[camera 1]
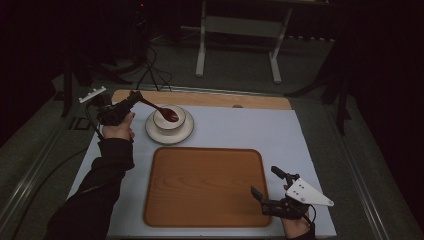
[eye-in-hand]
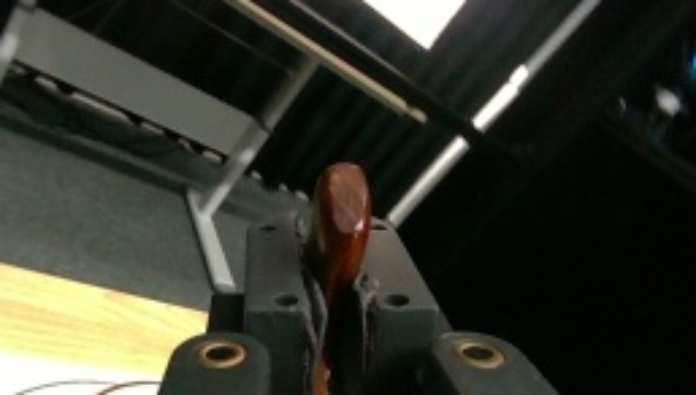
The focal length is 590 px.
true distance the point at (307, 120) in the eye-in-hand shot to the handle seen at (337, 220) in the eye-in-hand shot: 238 centimeters
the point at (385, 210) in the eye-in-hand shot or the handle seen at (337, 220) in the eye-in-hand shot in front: the handle seen at (337, 220) in the eye-in-hand shot
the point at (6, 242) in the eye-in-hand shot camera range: 126 centimeters
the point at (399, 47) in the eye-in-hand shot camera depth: 189 centimeters
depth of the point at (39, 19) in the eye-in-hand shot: 144 centimeters
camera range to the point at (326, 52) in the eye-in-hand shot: 124 centimeters
